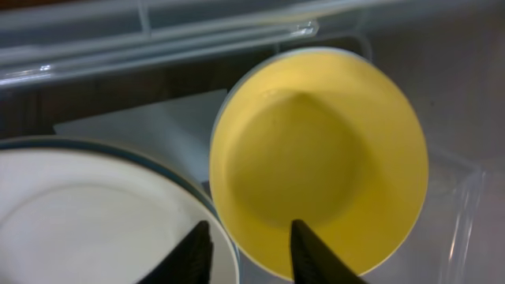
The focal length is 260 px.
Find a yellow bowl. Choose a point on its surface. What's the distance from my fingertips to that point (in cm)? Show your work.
Where the fingertips would meet: at (251, 233), depth ≈ 9.5 cm
Yellow bowl: at (319, 157), depth ≈ 19.1 cm
Ahead = object depth − fingertip depth = 19.1 − 9.5 = 9.6 cm
Right of the fingertips ≈ 5.0 cm
Down from the fingertips ≈ -2.3 cm
Straight-line distance = √(ahead² + right² + down²) = √(9.6² + 5.0² + (-2.3)²) = 11.1 cm
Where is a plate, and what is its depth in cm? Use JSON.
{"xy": [97, 216], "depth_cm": 18.2}
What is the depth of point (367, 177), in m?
0.171
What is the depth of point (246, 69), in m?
0.192
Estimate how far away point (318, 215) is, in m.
0.176
